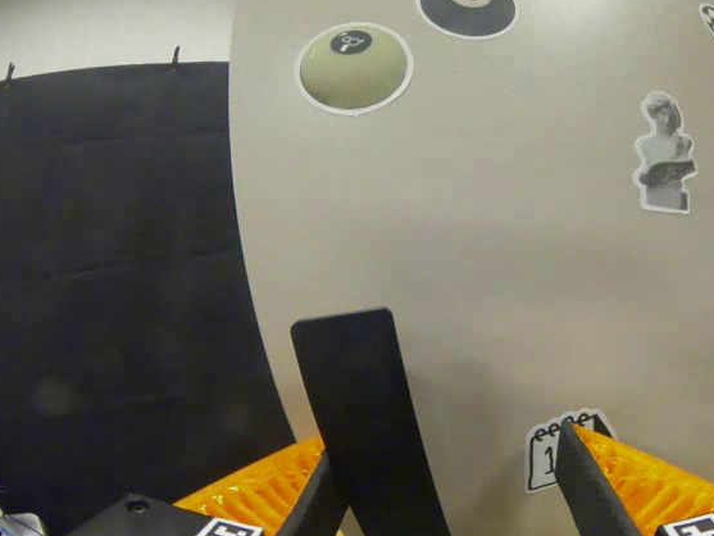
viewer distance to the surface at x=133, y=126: 91.7 cm
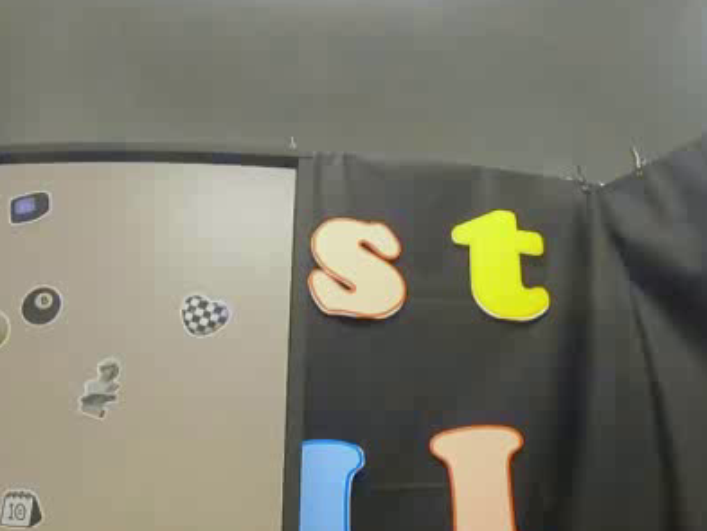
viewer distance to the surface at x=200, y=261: 58.7 cm
